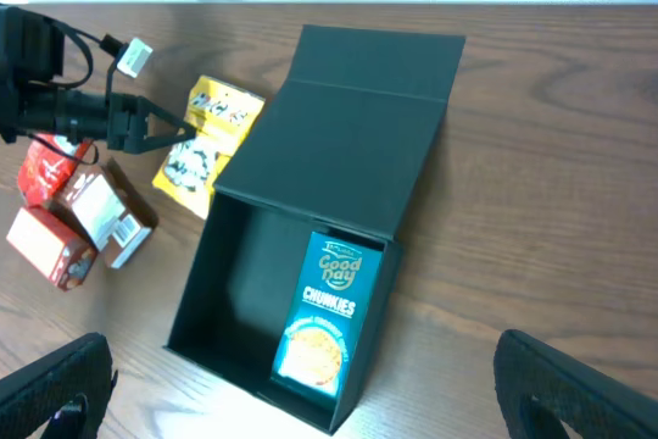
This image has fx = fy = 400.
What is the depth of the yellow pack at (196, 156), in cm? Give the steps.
Physical size ≈ 16.5 cm
Edge pixels: (175, 198), (233, 86)
Size in the image = √((233 − 175)² + (198 − 86)²) = 126 px
Distance from the camera = focal length × physical size ÷ size in the image = 400 × 16.5 ÷ 126 = 52.4 cm
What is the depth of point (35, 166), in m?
0.628
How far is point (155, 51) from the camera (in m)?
0.606
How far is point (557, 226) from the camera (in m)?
0.371
